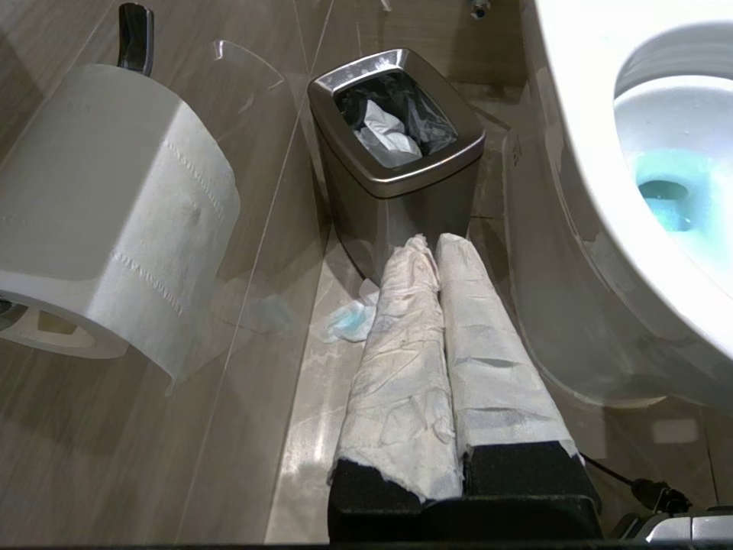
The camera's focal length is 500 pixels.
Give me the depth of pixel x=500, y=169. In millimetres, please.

approx. 978 mm

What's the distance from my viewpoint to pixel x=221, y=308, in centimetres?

approx. 50.0 cm

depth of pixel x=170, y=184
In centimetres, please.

approx. 21.6 cm

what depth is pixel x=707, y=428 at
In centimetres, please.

approx. 69.8 cm

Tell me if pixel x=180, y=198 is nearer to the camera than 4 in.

no

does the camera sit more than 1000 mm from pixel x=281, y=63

no

